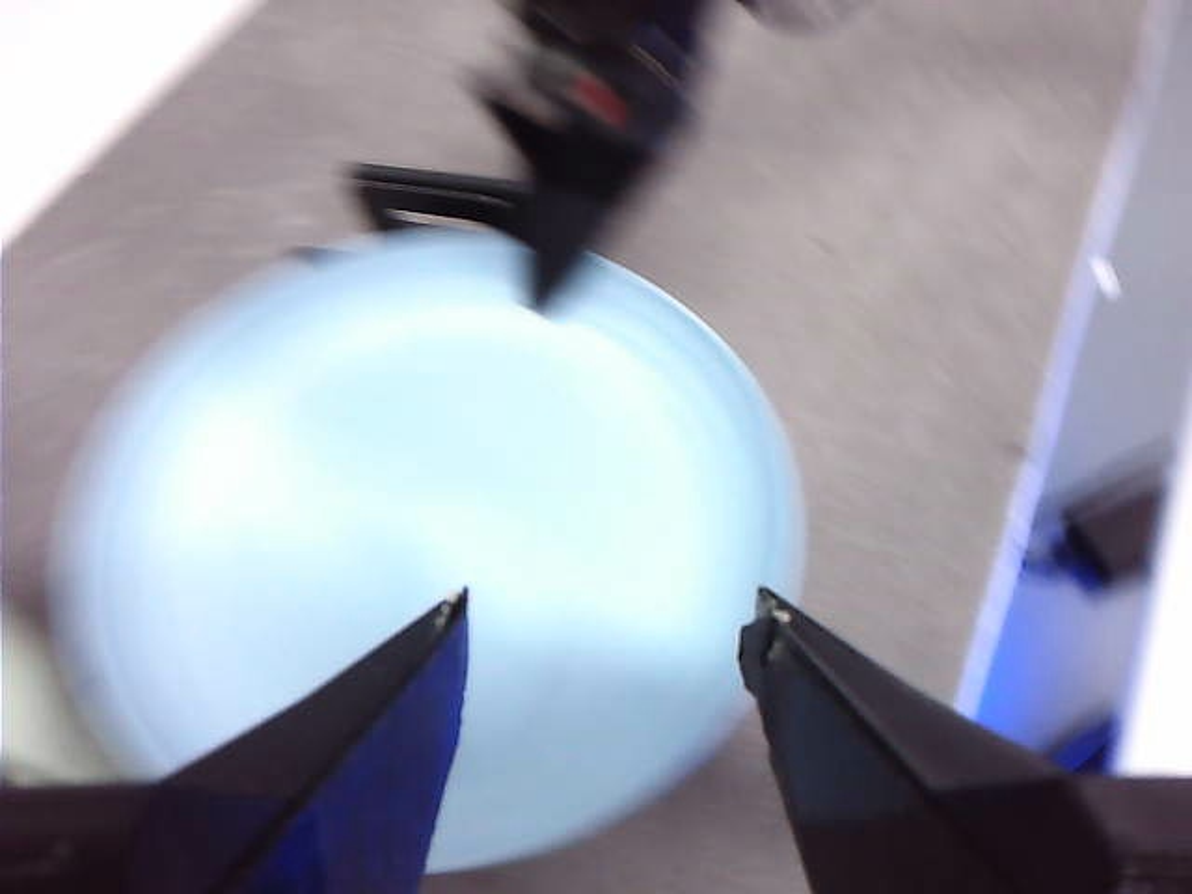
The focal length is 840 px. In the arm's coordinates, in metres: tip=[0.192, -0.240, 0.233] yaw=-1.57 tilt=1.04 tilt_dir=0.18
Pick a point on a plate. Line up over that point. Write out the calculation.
Plate: at (365, 436)
Spot straight below the gripper: (790, 885)
Gap right in the image ≈ -0.110 m
Gap up in the image ≈ 0.119 m
Image right, in the arm's axes = (cos(yaw), sin(yaw)) = (cos(-1.57), sin(-1.57)) = (0.001, -1.000)
Image up, in the arm's axes = (-sin(yaw), cos(yaw)) = (1.000, 0.001)
Move = gap right × image right + gap up × image up = -0.110 × (0.001, -1.000) + 0.119 × (1.000, 0.001) = (0.119, 0.110) m
Goal = tip + move = (0.192, -0.240) + (0.119, 0.110) = (0.311, -0.130) m
Distance to move = √(0.119² + 0.110²) = 0.162 m
Lined up already (within 0.02 m)? 0.162 ≥ 0.02, so no
